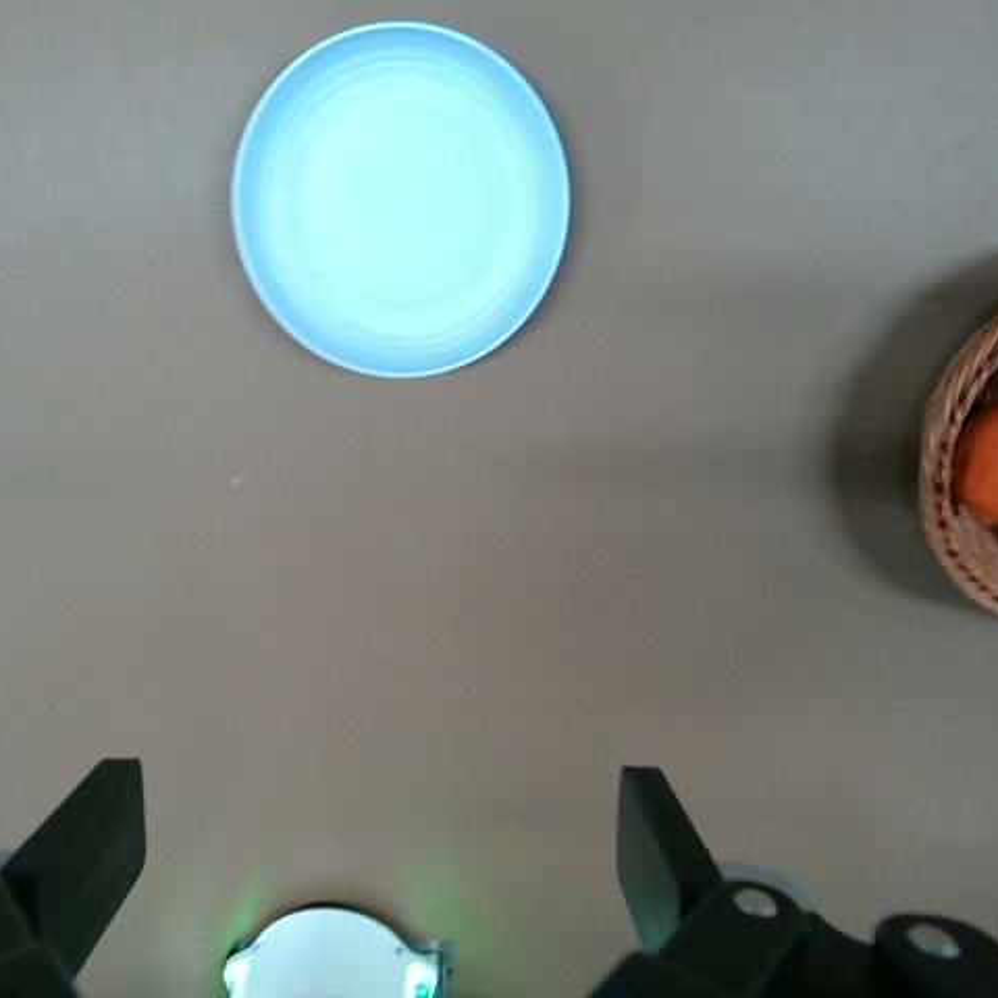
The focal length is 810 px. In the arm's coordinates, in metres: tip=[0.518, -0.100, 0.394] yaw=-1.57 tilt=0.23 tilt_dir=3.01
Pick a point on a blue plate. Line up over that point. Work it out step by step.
Blue plate: at (400, 175)
Spot straight below the gripper: (434, 417)
Error right in the image ≈ -0.018 m
Error up in the image ≈ 0.152 m
Image right, in the arm's axes = (cos(yaw), sin(yaw)) = (cos(-1.57), sin(-1.57)) = (0.001, -1.000)
Image up, in the arm's axes = (-sin(yaw), cos(yaw)) = (1.000, 0.001)
Move = error right × image right + error up × image up = -0.018 × (0.001, -1.000) + 0.152 × (1.000, 0.001) = (0.152, 0.018) m
Target = tip + move = (0.518, -0.100) + (0.152, 0.018) = (0.670, -0.082) m
Length of the move = √(0.152² + 0.018²) = 0.153 m
Lined up to begin with (within 0.02 m)? 0.153 ≥ 0.02, so no
